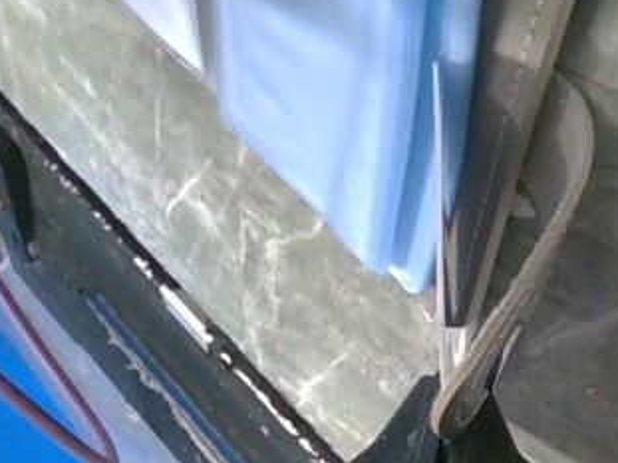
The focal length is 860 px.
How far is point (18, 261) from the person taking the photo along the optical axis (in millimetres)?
470

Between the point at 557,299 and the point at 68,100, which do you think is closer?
the point at 557,299

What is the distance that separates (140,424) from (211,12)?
0.285 m

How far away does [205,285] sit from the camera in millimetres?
289

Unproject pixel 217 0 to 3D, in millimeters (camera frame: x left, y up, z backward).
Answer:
(17, 45, -179)

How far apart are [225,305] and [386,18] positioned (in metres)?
0.165

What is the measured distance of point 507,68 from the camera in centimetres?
12.6

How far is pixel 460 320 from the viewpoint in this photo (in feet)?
0.517

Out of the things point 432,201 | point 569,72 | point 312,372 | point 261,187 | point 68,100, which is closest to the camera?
point 569,72

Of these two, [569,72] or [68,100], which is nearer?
[569,72]

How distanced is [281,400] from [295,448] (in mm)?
19

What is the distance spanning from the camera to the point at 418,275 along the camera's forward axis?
0.159 m

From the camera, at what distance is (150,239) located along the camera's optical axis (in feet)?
1.029

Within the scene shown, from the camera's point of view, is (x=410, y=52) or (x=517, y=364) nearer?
(x=410, y=52)

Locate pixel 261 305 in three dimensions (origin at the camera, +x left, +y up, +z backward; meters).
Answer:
(0.013, -0.022, -0.260)

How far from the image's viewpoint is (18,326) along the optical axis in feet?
1.836

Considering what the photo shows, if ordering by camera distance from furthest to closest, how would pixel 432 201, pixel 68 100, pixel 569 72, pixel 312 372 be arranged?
pixel 68 100, pixel 312 372, pixel 432 201, pixel 569 72

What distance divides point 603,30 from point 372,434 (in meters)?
0.148

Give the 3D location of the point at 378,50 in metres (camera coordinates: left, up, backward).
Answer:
(-0.011, 0.028, -0.137)

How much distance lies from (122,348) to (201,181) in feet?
0.496

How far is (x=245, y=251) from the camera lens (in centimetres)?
25.1

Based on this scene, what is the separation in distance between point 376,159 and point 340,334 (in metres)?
0.088

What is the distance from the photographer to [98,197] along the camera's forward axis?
34.0cm
